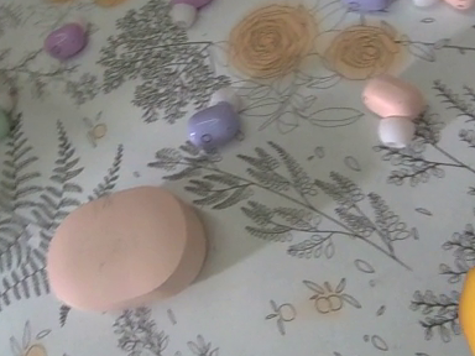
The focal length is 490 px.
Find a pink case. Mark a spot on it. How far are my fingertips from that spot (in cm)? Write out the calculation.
Where the fingertips would meet: pixel (221, 296), depth ~ 9.3 cm
Pink case: pixel (125, 249), depth ~ 16.9 cm
Ahead = object depth - fingertip depth = 16.9 - 9.3 = 7.6 cm
Right of the fingertips ~ -3.3 cm
Down from the fingertips ~ 1.2 cm
Distance = sqrt(ahead**2 + right**2 + down**2) = sqrt(7.6**2 + (-3.3)**2 + 1.2**2) = 8.4 cm
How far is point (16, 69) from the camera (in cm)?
27.6
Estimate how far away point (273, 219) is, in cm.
18.2
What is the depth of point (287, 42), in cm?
21.4
